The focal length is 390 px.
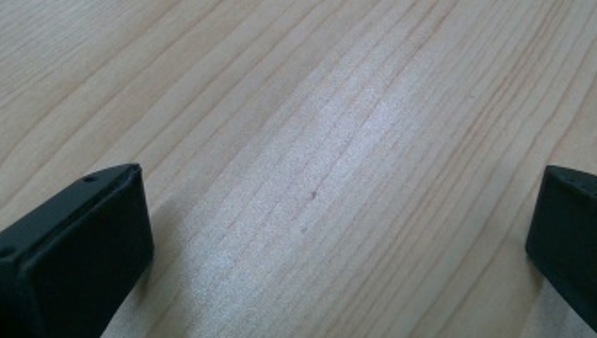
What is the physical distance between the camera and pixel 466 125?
0.110 m

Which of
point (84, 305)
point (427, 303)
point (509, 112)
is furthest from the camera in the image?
point (509, 112)

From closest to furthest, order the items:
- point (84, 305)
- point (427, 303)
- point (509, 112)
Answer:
1. point (84, 305)
2. point (427, 303)
3. point (509, 112)

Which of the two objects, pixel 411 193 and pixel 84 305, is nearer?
pixel 84 305

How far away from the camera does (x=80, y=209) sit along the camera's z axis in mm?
65

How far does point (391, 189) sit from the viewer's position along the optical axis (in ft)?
0.334

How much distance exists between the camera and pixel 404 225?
98 millimetres

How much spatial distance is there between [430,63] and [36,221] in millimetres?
109

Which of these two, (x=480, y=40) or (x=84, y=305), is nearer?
(x=84, y=305)

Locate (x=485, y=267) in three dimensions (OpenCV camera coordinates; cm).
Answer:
(4.7, 2.4, 9.3)

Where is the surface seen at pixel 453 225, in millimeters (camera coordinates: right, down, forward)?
(40, 14, 97)

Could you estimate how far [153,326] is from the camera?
0.293 feet

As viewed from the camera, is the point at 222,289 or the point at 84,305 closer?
the point at 84,305

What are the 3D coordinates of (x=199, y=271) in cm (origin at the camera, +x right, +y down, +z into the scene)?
(-2.4, 2.5, 9.4)

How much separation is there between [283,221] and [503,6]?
0.344ft

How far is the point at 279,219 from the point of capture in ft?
0.326

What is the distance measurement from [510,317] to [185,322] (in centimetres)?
7.7

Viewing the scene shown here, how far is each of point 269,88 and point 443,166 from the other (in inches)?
2.17

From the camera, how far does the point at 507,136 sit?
4.25 inches

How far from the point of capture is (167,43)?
124 mm

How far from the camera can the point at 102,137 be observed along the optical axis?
0.363ft

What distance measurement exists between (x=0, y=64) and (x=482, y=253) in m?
0.149

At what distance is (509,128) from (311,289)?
72mm
